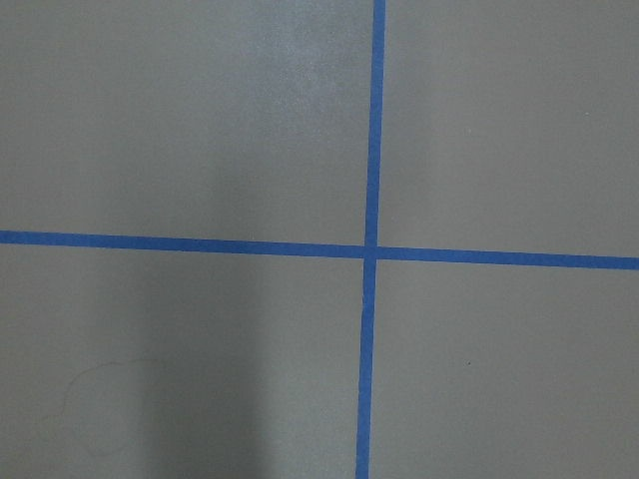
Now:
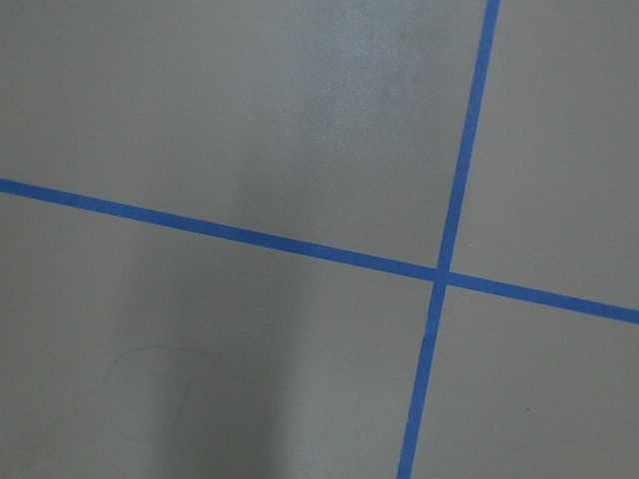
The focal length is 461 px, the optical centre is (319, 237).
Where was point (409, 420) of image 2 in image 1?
[361, 392]
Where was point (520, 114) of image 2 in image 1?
[421, 87]
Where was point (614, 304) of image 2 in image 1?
[535, 252]
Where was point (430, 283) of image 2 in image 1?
[361, 260]
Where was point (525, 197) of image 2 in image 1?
[437, 165]
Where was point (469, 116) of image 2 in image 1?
[374, 96]
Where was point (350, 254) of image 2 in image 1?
[281, 245]
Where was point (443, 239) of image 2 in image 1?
[367, 217]
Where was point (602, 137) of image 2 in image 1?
[501, 97]
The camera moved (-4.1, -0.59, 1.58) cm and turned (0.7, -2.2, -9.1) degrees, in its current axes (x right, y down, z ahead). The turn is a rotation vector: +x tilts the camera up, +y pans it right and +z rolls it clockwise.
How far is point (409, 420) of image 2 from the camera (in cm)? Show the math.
Match in image 1: (361, 392)
Lens distortion: small
With the camera's turn undone = (361, 392) rotated by (-0.7, 2.2, 9.1) degrees = (353, 405)
Disparity in x = 353 − 409 = -56 px
Pixels from centre = 353 − 319 = 34 px
Depth = (focal length × move right − pixels from centre × move ahead) ÷ disparity = (461 × (-4.1) − 34 × 1.58) ÷ (-56) = (-1890.1 − 53.72) ÷ (-56) = -1943.82 ÷ (-56) = 34.7 cm
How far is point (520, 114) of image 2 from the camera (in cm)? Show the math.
Match in image 1: (421, 87)
Lens distortion: small
With the camera's turn undone = (421, 87) rotated by (-0.7, 2.2, 9.1) degrees = (461, 111)
Disparity in x = 461 − 520 = -59 px
Pixels from centre = 461 − 319 = 142 px
Depth = (focal length × move right − pixels from centre × move ahead) ÷ disparity = (461 × (-4.1) − 142 × 1.58) ÷ (-59) = (-1890.1 − 224.36) ÷ (-59) = -2114.46 ÷ (-59) = 35.8 cm
